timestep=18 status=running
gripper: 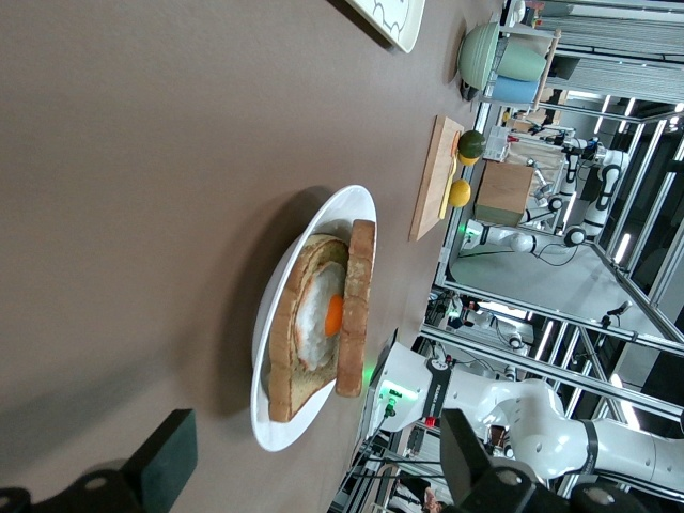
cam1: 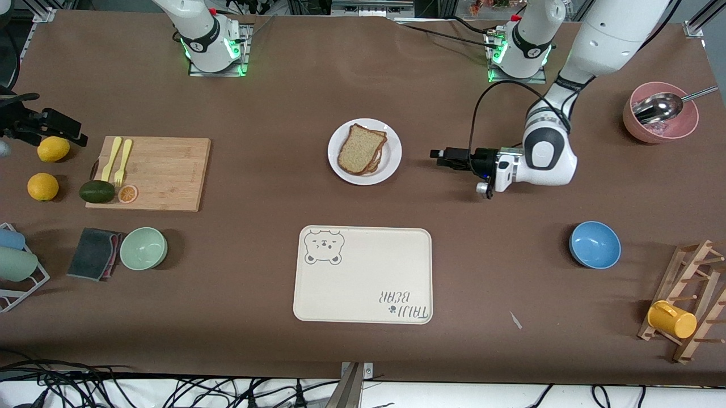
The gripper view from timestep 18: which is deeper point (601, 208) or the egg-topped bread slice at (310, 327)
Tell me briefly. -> Point (601, 208) is further away.
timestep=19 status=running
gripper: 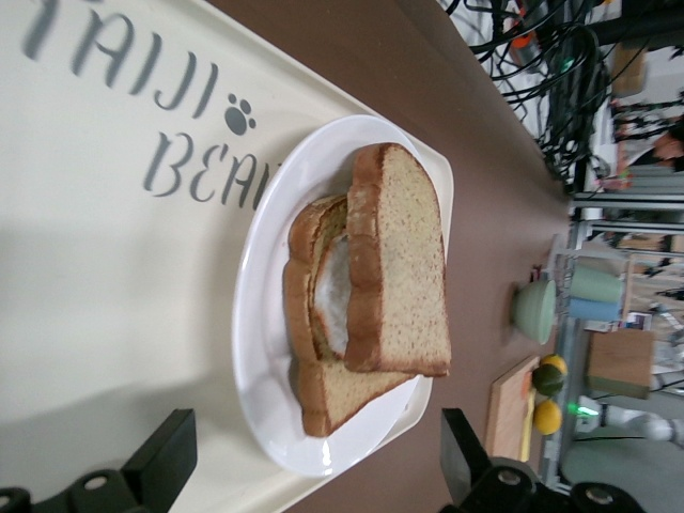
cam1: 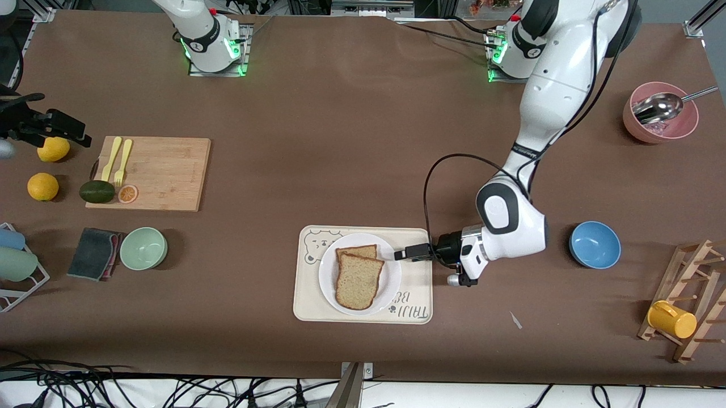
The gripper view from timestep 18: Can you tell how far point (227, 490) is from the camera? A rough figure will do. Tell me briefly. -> Depth: 33 cm.
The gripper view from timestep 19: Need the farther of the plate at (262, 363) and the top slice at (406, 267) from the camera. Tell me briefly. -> The farther one is the top slice.
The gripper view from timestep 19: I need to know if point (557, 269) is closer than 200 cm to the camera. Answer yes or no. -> yes
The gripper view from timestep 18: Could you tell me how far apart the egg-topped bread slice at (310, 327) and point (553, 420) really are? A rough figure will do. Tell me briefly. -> Looks like 69 cm.
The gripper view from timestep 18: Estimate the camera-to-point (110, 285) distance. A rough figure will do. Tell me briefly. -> 17 cm, roughly.
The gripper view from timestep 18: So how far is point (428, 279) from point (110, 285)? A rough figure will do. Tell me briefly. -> Around 125 cm.
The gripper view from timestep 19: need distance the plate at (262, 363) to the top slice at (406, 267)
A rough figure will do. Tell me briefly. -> About 10 cm.
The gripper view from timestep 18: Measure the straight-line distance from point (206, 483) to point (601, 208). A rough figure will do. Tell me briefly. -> Around 267 cm, point to point.
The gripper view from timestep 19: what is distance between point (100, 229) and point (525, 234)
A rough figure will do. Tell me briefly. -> My estimate is 76 cm.
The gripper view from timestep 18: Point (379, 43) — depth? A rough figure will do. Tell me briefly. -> It's roughly 38 cm from the lens.
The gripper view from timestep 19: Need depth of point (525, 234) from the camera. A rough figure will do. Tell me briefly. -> Approximately 78 cm.
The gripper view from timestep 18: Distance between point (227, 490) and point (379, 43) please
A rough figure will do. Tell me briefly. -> Looks like 41 cm.
